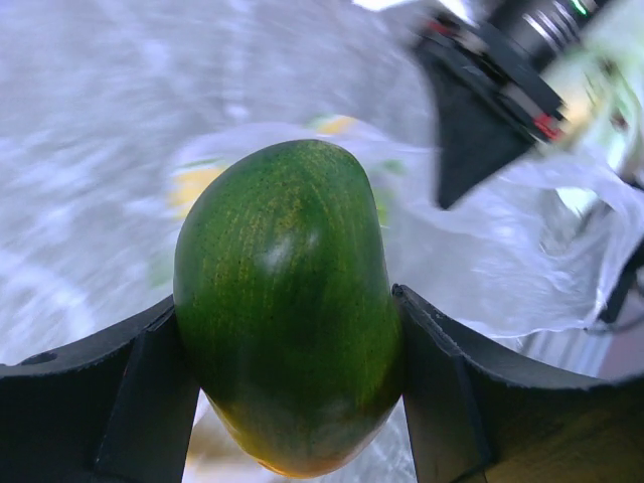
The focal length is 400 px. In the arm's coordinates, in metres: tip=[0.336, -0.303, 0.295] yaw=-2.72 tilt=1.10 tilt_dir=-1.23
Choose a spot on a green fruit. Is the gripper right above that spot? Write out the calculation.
Green fruit: pixel (287, 322)
Spot straight below the gripper: (304, 290)
Error right in the image ≈ -0.011 m
Error up in the image ≈ -0.013 m
Image right, in the arm's axes = (cos(yaw), sin(yaw)) = (cos(-2.72), sin(-2.72)) = (-0.912, -0.409)
Image up, in the arm's axes = (-sin(yaw), cos(yaw)) = (0.409, -0.912)
Move = error right × image right + error up × image up = -0.011 × (-0.912, -0.409) + (-0.013) × (0.409, -0.912) = (0.005, 0.016) m
Target = tip + move = (0.336, -0.303) + (0.005, 0.016) = (0.341, -0.287) m
Length of the move = √(0.005² + 0.016²) = 0.017 m
Lined up (within 0.02 m)? 0.017 < 0.02, so yes
